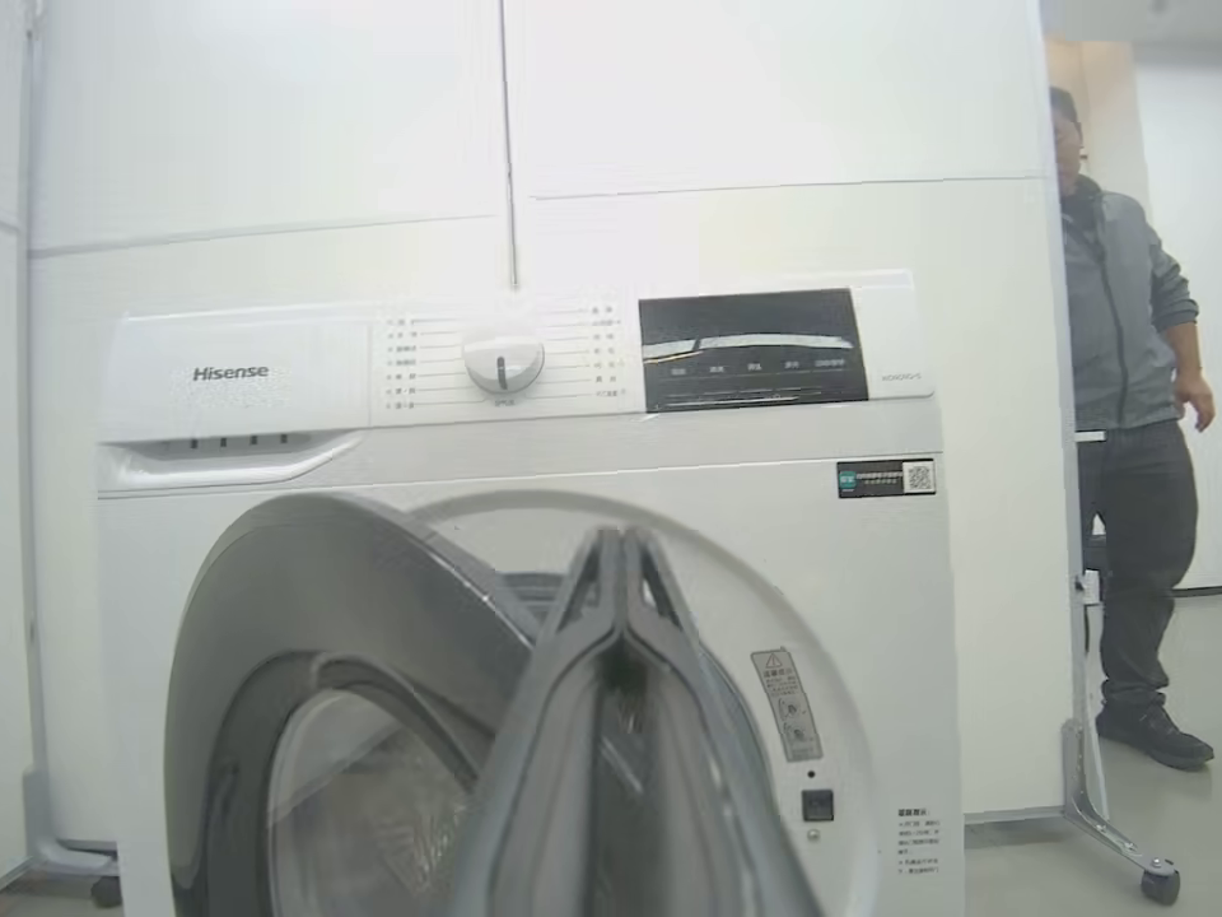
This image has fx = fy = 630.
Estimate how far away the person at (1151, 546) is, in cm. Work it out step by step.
True size ≈ 123.7 cm
Endpoints: (1128, 196), (1167, 766)
Size in pixels = √((1167 - 1128)² + (766 - 196)²) = 571 px
Distance from the camera = focal length × true size / size in pixels = 630 × 123.7 / 571 = 136.5 cm
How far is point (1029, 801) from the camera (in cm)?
106.2
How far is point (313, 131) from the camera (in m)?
0.979
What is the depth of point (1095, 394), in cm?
131.6
